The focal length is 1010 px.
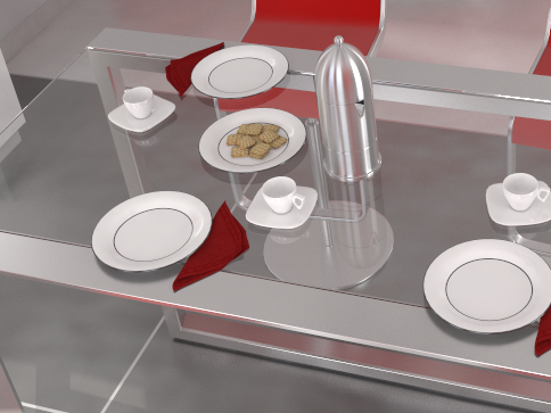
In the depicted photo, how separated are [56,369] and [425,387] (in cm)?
107

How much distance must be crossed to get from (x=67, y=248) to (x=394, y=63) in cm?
81

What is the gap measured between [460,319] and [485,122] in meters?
0.55

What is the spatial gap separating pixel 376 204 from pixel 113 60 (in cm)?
83

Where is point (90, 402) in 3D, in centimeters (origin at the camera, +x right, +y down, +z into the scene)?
(-50, 54, 292)

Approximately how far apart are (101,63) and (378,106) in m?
0.68

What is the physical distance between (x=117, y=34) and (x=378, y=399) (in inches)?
46.7

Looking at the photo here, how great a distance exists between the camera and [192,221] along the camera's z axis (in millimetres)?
1876

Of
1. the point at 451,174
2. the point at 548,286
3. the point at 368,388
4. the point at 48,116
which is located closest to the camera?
the point at 548,286

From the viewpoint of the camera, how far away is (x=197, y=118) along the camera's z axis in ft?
7.00

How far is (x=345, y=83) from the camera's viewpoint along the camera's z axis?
177 centimetres

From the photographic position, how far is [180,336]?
3027 millimetres

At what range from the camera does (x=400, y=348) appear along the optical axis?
158 centimetres

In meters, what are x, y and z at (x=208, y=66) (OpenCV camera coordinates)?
(-0.15, -0.31, 2.27)

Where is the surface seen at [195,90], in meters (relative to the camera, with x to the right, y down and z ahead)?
(-0.17, -0.25, 2.22)

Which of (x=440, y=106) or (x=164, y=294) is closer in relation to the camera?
(x=164, y=294)

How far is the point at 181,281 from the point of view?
5.78 ft

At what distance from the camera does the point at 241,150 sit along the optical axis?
2.01 metres

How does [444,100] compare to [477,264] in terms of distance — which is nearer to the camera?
[477,264]

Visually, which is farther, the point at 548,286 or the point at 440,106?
the point at 440,106

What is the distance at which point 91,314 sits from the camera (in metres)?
3.18

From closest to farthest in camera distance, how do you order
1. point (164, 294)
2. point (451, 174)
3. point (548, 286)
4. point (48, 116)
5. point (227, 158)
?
point (548, 286), point (164, 294), point (451, 174), point (227, 158), point (48, 116)

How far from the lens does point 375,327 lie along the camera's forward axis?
1620 mm
